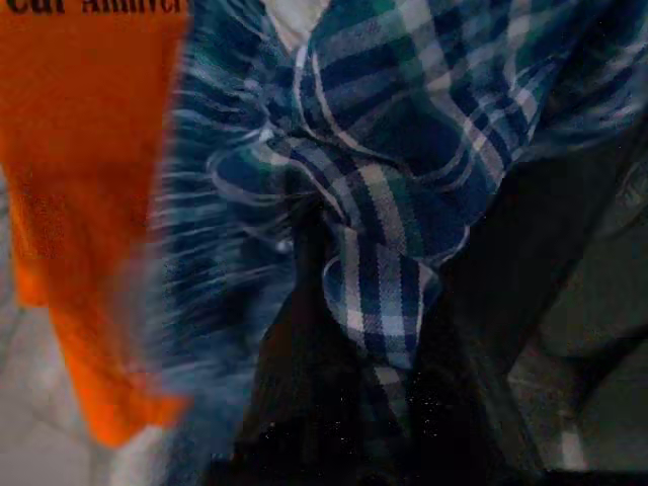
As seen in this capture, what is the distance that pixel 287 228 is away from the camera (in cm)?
9.5

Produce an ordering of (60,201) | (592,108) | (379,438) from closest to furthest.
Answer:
(379,438) → (592,108) → (60,201)

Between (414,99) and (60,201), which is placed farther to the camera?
(60,201)

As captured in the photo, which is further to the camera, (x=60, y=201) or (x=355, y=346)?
(x=60, y=201)

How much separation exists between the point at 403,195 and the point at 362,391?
30 millimetres

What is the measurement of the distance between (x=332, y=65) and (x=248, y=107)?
0.159 feet

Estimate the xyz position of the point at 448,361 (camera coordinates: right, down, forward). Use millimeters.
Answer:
(18, 18, 59)

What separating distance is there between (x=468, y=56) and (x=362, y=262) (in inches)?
1.48

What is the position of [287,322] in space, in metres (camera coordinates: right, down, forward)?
(-0.006, 0.014, 0.066)

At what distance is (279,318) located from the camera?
0.070 meters

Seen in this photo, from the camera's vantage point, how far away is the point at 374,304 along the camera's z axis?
6.1cm

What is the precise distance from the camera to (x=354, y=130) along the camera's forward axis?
6.8 centimetres

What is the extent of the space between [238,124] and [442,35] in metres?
0.061

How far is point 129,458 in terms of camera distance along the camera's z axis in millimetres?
663

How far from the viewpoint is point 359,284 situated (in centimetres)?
6.2

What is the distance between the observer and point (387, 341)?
61 millimetres

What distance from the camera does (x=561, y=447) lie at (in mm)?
806

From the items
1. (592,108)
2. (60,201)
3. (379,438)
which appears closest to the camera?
(379,438)

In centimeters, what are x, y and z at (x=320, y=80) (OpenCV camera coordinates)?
(-0.1, -2.6, 6.7)

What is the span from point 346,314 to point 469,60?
0.148ft

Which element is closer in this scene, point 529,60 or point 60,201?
point 529,60

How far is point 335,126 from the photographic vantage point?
0.069 metres

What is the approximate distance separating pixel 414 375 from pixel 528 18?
2.35 inches
